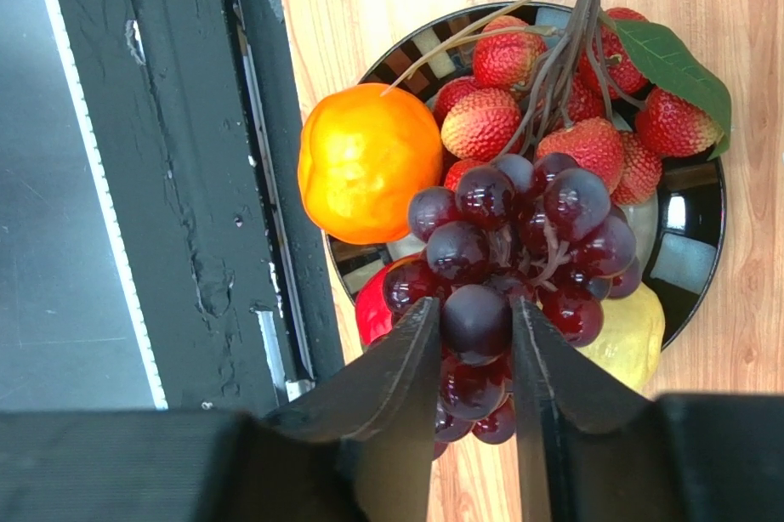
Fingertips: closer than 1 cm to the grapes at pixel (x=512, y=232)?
Nope
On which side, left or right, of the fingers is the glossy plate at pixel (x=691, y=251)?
Right
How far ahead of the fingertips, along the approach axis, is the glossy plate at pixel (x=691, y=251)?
10.2 cm
